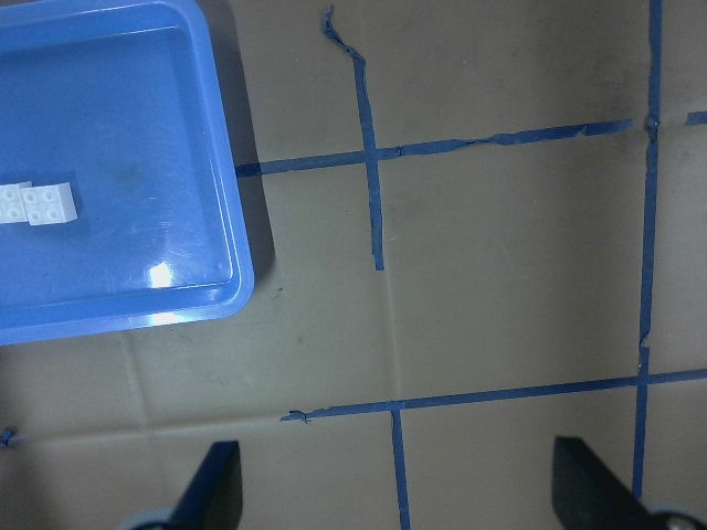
sideways move needed to align with the shallow blue plastic tray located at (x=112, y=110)?
1. 21.6 cm to the right
2. 21.6 cm to the left
2. 21.6 cm to the left
Tool tip moves 19 cm along its heading. Still short of the shallow blue plastic tray afterwards?
1. Yes
2. No
1. Yes
In the gripper's frame of reference, is the shallow blue plastic tray up or down from the jaws' axis, and how much?
1. 15.6 cm up
2. 15.6 cm down
1. 15.6 cm up
